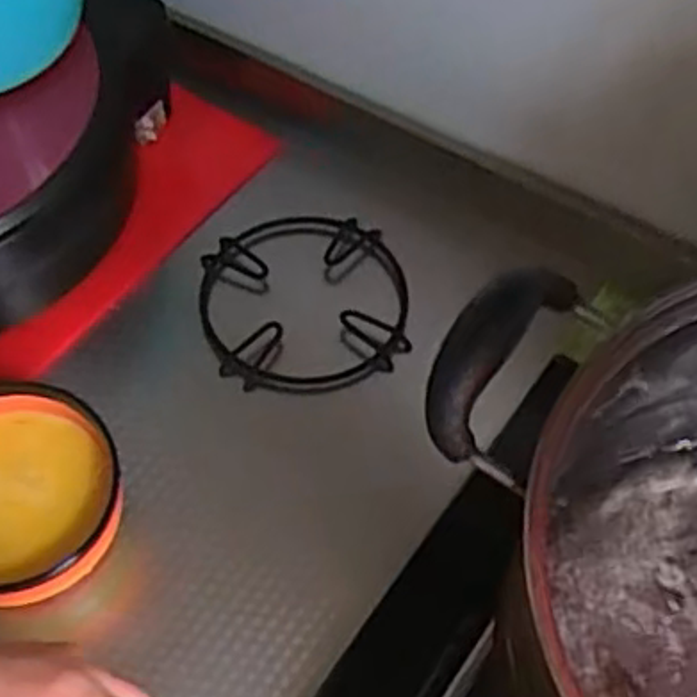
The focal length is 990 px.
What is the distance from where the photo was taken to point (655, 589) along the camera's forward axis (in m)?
0.504

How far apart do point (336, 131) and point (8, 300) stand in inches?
11.59

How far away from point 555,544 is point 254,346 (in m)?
0.272

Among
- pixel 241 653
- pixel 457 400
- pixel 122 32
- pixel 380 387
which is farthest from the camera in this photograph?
pixel 122 32

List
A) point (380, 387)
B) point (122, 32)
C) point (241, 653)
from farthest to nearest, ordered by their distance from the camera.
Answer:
point (122, 32) > point (380, 387) > point (241, 653)

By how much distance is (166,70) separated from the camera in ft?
2.672

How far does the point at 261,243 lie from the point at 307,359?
0.106 metres

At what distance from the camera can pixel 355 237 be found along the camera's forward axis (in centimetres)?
75.7

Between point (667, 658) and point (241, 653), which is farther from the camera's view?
point (241, 653)

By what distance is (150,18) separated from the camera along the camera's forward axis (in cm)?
78.3

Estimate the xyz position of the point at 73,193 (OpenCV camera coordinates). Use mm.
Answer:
(-181, -102, 649)

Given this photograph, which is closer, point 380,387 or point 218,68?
point 380,387

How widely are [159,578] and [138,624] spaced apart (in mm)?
33

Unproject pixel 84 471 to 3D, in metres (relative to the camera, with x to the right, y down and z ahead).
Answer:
(-0.166, 0.077, 0.606)

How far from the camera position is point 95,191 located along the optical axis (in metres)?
0.651

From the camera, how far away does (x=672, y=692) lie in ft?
1.605

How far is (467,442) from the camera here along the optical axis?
0.401m

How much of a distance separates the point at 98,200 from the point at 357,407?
223mm

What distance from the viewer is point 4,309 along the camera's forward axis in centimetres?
65.7

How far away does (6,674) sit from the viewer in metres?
0.383

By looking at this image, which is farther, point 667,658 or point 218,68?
point 218,68

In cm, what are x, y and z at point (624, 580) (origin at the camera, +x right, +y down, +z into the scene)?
(13.7, 11.6, 50.5)

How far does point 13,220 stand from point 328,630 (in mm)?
330
